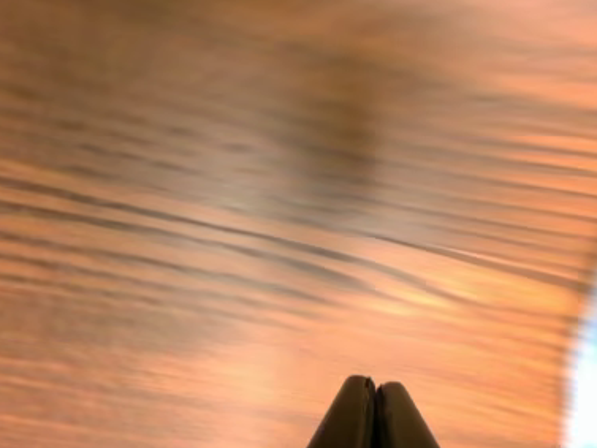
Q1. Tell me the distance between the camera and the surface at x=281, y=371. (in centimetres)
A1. ~15 centimetres

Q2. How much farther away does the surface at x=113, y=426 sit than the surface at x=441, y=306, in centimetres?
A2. ~4 centimetres

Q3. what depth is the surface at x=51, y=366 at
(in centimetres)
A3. ~15 centimetres

